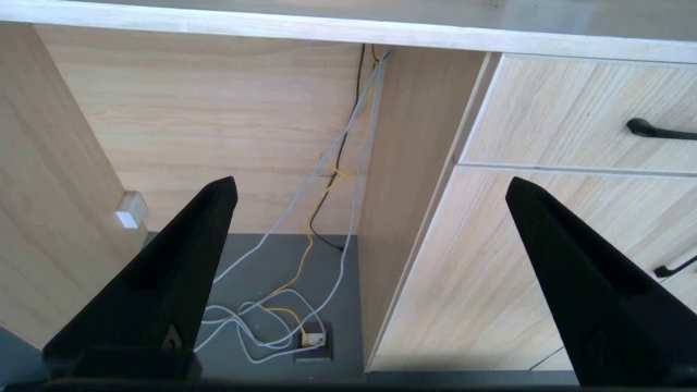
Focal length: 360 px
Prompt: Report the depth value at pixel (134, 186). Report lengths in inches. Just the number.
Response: 45.5

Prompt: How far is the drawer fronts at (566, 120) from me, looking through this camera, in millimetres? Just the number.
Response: 377

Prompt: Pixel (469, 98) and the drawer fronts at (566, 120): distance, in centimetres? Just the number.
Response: 10.2

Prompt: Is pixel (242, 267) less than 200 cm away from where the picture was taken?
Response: Yes

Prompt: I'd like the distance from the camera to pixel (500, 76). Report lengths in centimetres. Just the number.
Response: 34.9

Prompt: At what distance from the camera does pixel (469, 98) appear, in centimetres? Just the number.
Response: 39.2

